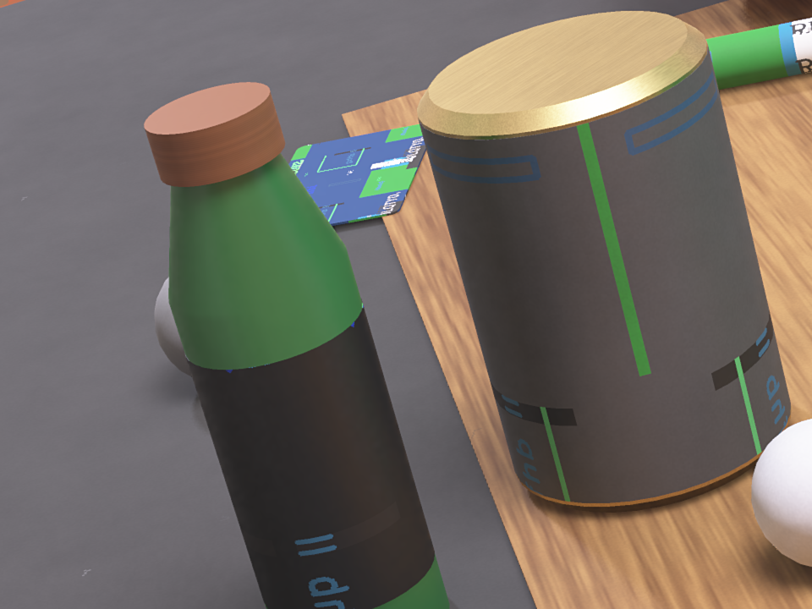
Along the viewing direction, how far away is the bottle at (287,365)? 64.7cm
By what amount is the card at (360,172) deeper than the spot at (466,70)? 28.8cm
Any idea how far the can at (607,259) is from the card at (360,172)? 32.7cm
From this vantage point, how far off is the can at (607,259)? 68.0cm
